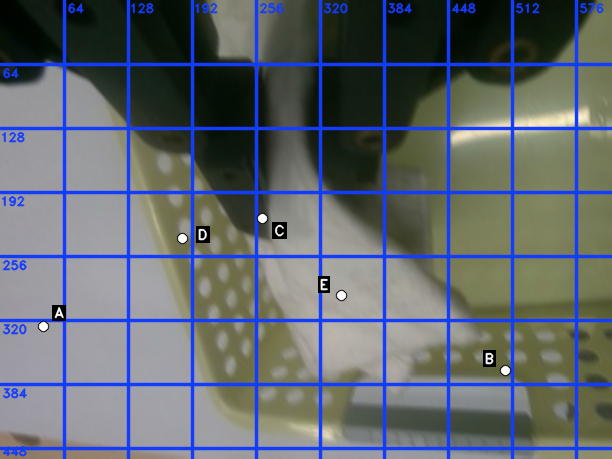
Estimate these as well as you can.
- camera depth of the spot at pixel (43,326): 38 centimeters
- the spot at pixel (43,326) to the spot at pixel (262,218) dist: 37 centimeters
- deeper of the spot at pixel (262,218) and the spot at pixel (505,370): the spot at pixel (505,370)
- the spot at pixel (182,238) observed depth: 19 centimeters
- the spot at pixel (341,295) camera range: 9 centimeters
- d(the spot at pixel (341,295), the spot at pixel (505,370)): 14 centimeters
